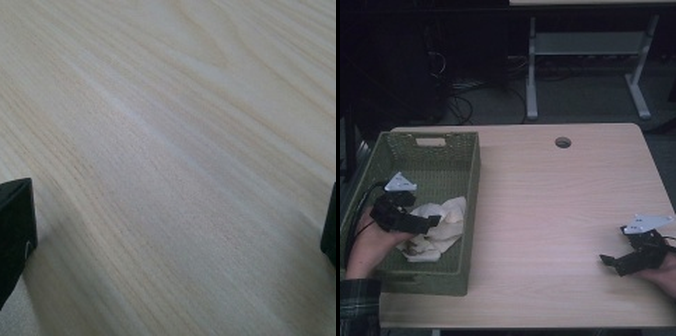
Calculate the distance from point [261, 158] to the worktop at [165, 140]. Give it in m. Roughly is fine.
Roughly 0.04m

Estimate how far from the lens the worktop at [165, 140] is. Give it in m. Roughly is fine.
Roughly 0.12m

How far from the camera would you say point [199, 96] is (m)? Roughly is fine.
Roughly 0.13m

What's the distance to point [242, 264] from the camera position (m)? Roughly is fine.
Roughly 0.10m

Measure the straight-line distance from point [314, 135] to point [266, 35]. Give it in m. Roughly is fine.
Roughly 0.06m

